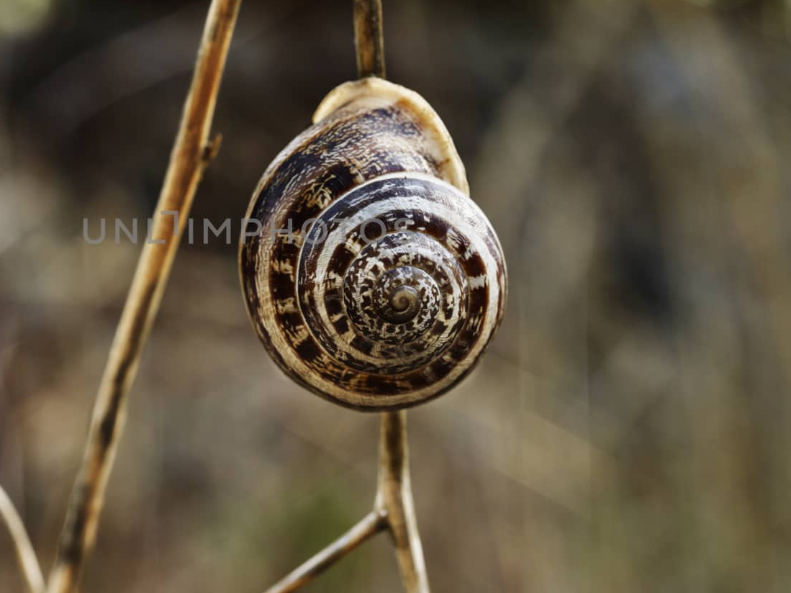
1. How far into the scene is the dry twig near [6, 517], counting from the camera?
It's 0.098 m away.
2. Measure the straight-line distance from the dry twig near [6, 517] to the snail shell near [372, 252].
That's roughly 0.040 m.
3. Find the true width of the snail shell near [372, 252].
Something like 0.022 m.
